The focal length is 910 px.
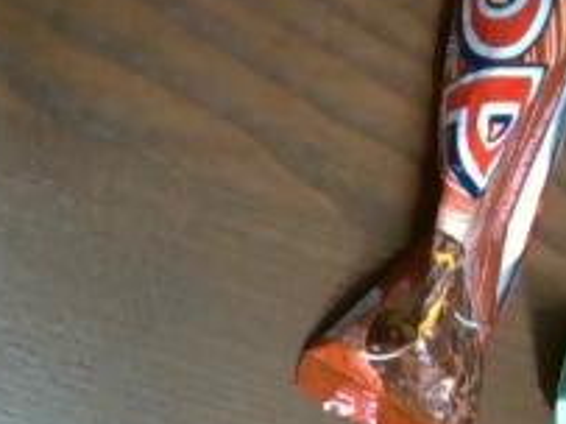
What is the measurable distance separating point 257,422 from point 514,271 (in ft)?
0.272

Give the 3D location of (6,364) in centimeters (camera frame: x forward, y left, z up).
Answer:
(23.4, 7.4, -4.1)

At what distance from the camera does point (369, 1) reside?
250 mm

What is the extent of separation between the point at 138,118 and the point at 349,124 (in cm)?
5.8

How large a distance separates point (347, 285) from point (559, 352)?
7.2 centimetres

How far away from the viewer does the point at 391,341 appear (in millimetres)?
236

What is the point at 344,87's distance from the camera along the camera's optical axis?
0.251 metres

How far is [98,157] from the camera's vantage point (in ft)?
0.772

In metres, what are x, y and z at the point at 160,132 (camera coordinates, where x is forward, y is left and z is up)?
(0.239, 0.033, 0.021)

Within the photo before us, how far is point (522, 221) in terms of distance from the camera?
251 mm

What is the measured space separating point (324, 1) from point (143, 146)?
0.061 m

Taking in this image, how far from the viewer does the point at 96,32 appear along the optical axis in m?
0.231

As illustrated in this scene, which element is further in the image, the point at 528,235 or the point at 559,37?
the point at 528,235

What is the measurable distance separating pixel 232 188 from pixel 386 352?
60 mm

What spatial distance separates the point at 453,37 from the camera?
240mm

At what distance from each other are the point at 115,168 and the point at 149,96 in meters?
0.021

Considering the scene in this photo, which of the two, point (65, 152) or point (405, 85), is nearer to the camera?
point (65, 152)

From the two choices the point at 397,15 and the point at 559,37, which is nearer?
the point at 559,37

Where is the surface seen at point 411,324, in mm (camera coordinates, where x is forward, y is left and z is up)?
(232, -32, -29)

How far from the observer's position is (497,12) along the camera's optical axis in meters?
0.229

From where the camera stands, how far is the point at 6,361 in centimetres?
23.4
